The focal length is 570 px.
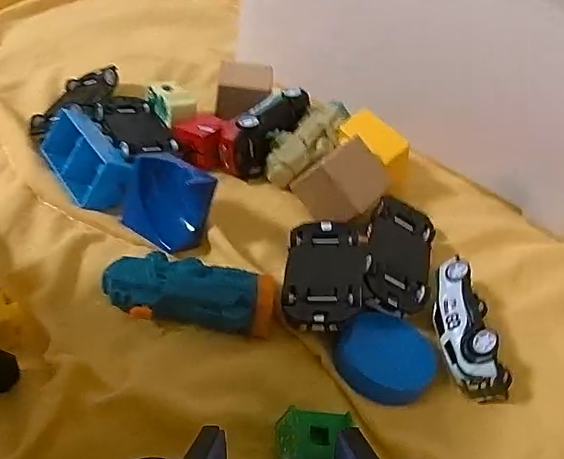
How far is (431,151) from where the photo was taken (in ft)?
1.02

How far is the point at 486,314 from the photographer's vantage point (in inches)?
9.36

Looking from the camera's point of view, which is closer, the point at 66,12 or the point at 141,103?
the point at 141,103

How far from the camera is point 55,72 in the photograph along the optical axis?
0.32m

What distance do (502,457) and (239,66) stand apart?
23.9 centimetres

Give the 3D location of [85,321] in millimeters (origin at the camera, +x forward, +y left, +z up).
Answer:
(200, 73, -33)

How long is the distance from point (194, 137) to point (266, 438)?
0.15m

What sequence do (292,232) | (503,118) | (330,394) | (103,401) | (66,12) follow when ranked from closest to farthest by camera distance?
(103,401)
(330,394)
(292,232)
(503,118)
(66,12)

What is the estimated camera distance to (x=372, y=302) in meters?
0.21

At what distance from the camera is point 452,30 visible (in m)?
0.26

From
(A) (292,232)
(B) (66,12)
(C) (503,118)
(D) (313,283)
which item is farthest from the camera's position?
(B) (66,12)

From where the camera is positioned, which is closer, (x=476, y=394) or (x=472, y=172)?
(x=476, y=394)

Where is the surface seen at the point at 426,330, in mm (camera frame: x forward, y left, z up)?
(223, -59, -40)

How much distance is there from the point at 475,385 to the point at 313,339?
6.3 cm

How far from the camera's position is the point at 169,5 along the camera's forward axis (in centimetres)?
40.3

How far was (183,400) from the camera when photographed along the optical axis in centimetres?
18.1

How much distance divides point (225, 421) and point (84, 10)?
0.33 meters

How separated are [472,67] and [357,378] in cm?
16.9

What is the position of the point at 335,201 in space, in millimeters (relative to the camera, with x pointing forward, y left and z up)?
(251, -23, 12)

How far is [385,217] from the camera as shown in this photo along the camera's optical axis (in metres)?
0.25

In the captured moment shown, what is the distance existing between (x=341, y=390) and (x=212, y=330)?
5.2 centimetres

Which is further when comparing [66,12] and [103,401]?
[66,12]

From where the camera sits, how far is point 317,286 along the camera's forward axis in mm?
214
